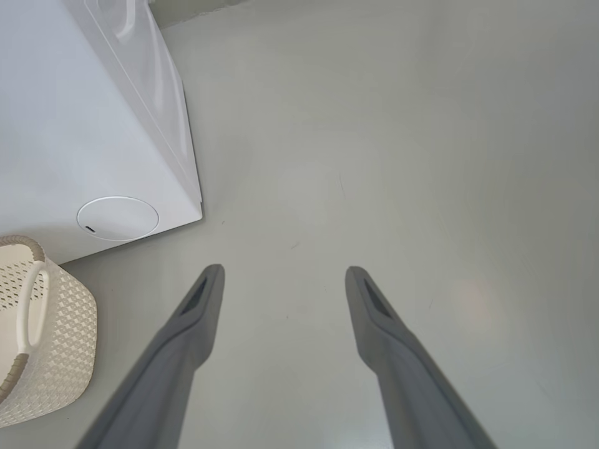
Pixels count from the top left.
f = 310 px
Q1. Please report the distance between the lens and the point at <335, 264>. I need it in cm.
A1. About 40.1 centimetres.

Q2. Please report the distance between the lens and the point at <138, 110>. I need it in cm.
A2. About 29.2 centimetres.

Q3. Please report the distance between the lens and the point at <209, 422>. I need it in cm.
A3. About 32.4 centimetres.

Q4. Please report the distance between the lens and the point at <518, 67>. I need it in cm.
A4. About 54.4 centimetres.

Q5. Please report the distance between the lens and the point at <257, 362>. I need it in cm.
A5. About 35.2 centimetres.

